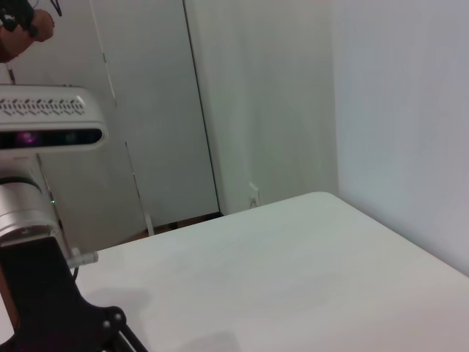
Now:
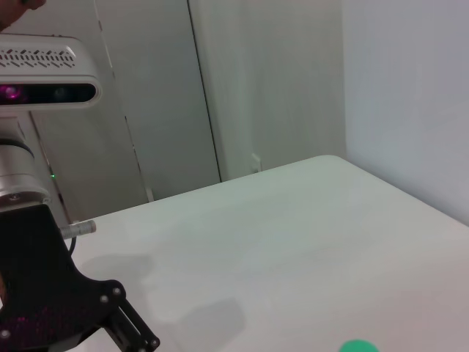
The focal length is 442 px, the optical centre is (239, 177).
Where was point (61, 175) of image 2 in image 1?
[61, 201]
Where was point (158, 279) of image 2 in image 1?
[156, 312]
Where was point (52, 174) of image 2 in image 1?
[52, 199]
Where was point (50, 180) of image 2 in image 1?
[50, 206]
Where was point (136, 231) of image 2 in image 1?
[136, 263]
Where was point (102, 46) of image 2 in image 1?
[106, 77]
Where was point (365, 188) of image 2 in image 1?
[355, 226]
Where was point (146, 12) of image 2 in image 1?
[150, 45]
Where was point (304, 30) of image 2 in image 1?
[300, 70]
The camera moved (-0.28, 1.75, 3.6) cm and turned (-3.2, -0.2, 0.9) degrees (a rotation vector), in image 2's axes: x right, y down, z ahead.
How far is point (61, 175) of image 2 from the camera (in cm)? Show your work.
In image 1: (61, 201)
Lens distortion: small
With the camera's turn undone = (61, 201) rotated by (3.2, 0.2, -0.9) degrees = (63, 179)
Parallax in y = 179 - 175 = 4 px, too small to triangulate
Depth ≈ 201.7 cm
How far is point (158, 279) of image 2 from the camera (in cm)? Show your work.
In image 1: (156, 312)
Lens distortion: small
With the camera's turn undone = (156, 312) rotated by (3.2, 0.2, -0.9) degrees = (161, 287)
Parallax in y = 287 - 279 = 8 px, too small to triangulate
Depth ≈ 52.4 cm
